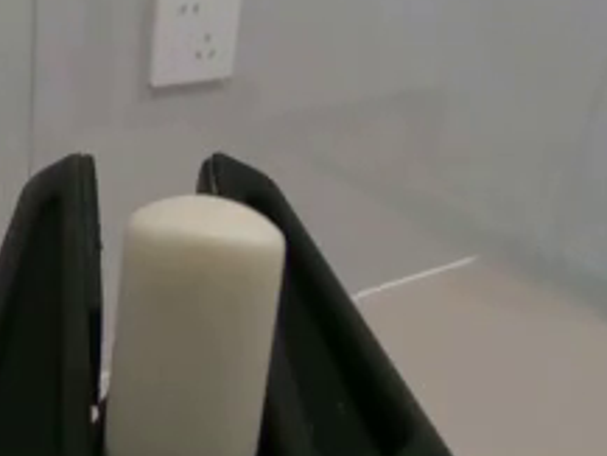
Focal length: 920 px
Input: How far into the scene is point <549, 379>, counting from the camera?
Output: about 36.8 in
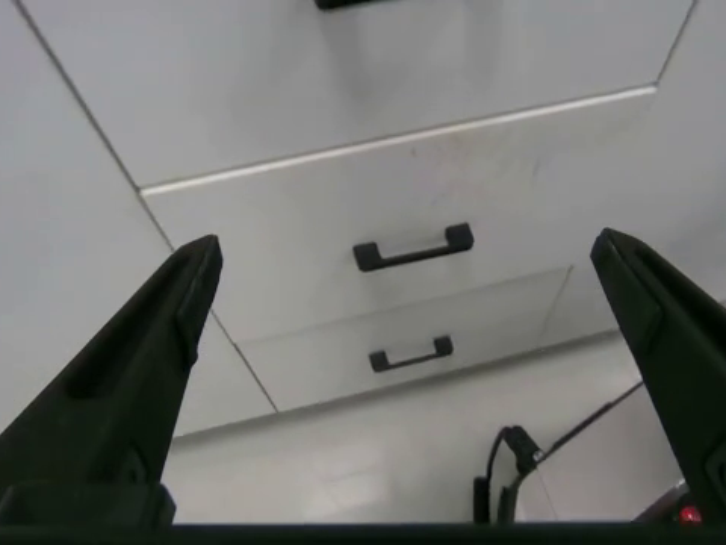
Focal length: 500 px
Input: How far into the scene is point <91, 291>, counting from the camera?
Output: about 15.7 in
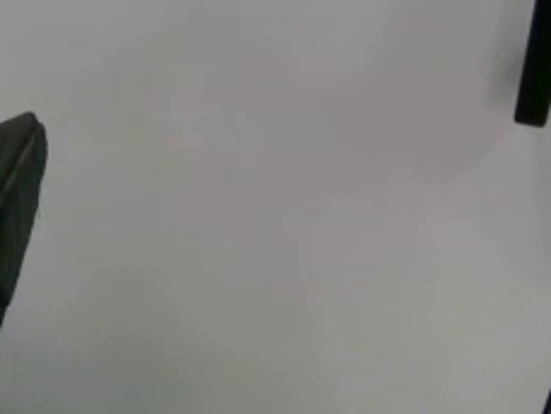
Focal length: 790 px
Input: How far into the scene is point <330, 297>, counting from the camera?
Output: about 15.0 in
